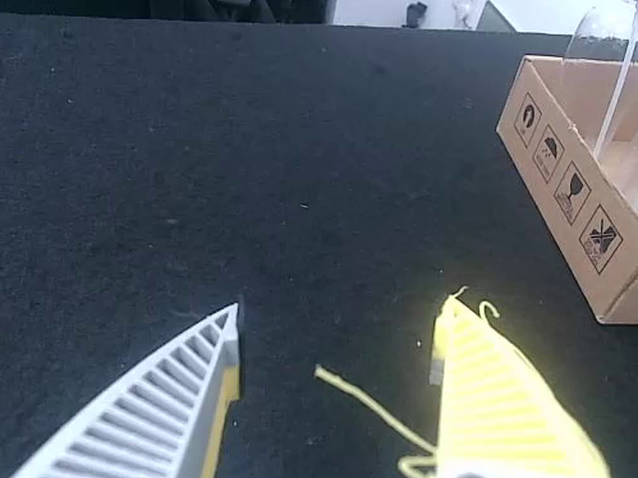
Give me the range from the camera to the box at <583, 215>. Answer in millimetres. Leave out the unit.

292

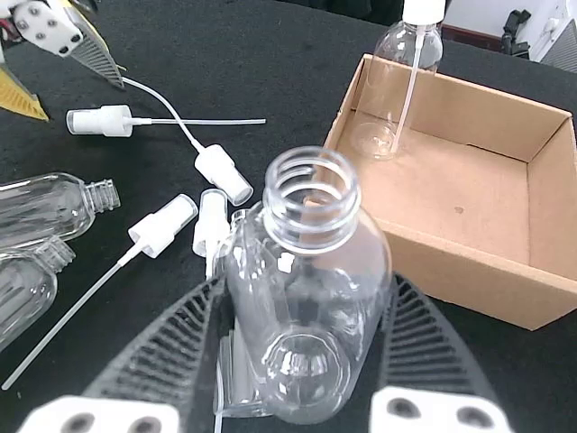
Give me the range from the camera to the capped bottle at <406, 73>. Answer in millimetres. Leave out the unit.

266

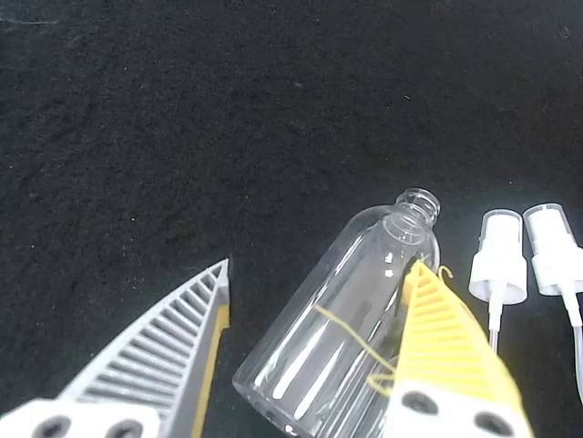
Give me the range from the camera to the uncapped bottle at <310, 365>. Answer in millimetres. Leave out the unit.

149

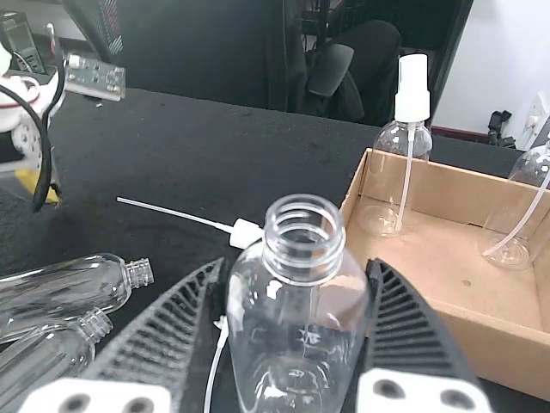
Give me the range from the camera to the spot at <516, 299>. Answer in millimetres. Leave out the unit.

294

